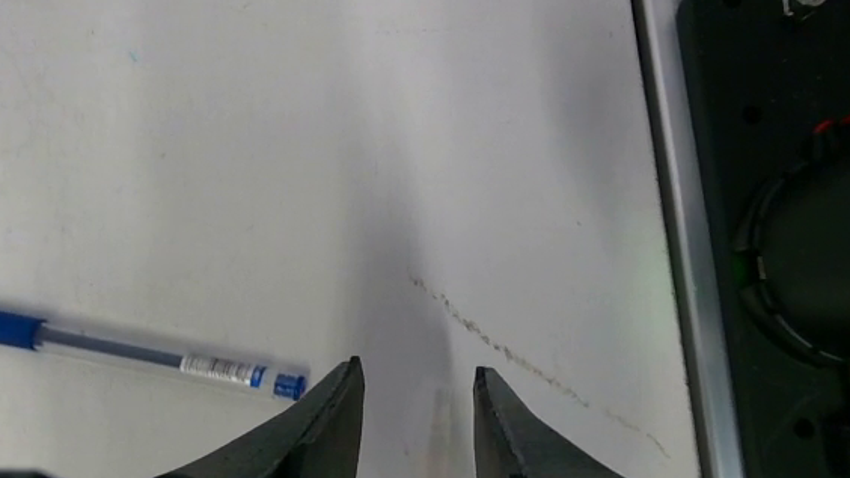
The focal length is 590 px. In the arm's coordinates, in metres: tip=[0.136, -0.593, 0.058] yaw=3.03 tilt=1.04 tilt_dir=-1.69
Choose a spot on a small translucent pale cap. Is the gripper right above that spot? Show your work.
Small translucent pale cap: at (437, 453)
Where the gripper would land: (422, 384)
Offset right in the picture: about 0.005 m
Offset up in the picture: about -0.021 m
Picture right, in the arm's axes = (cos(yaw), sin(yaw)) = (cos(3.03), sin(3.03)) = (-0.994, 0.111)
Picture up, in the arm's axes = (-sin(yaw), cos(yaw)) = (-0.111, -0.994)
Move = offset right * picture right + offset up * picture up = 0.005 * (-0.994, 0.111) + (-0.021) * (-0.111, -0.994) = (-0.003, 0.021) m
New position = tip + move = (0.136, -0.593) + (-0.003, 0.021) = (0.133, -0.572) m
Length of the move = sqrt((-0.003)^2 + 0.021^2) = 0.021 m
Lined up (within 0.02 m)? 0.021 >= 0.02, so no
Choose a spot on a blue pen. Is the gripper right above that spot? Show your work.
Blue pen: at (143, 353)
Where the gripper would land: (422, 384)
Offset right in the picture: about -0.086 m
Offset up in the picture: about 0.008 m
Picture right, in the arm's axes = (cos(yaw), sin(yaw)) = (cos(3.03), sin(3.03)) = (-0.994, 0.111)
Picture up, in the arm's axes = (-sin(yaw), cos(yaw)) = (-0.111, -0.994)
Move = offset right * picture right + offset up * picture up = -0.086 * (-0.994, 0.111) + 0.008 * (-0.111, -0.994) = (0.085, -0.017) m
New position = tip + move = (0.136, -0.593) + (0.085, -0.017) = (0.221, -0.610) m
Length of the move = sqrt(0.085^2 + (-0.017)^2) = 0.087 m
Lined up (within 0.02 m)? 0.087 >= 0.02, so no
